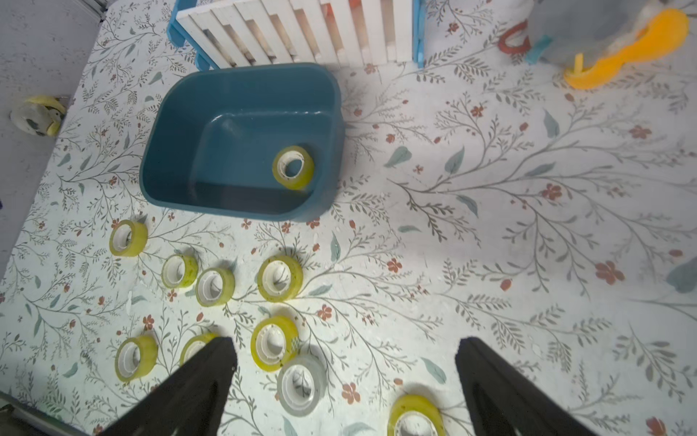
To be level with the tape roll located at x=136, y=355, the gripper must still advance fourteen centimetres.
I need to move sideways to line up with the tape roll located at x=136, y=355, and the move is twenty-seven centimetres left.
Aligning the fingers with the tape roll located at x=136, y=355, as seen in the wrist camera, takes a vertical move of twenty centimetres down.
